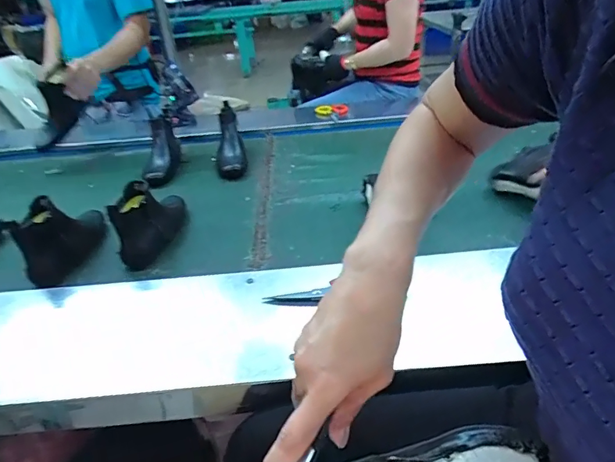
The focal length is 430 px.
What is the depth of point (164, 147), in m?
1.147
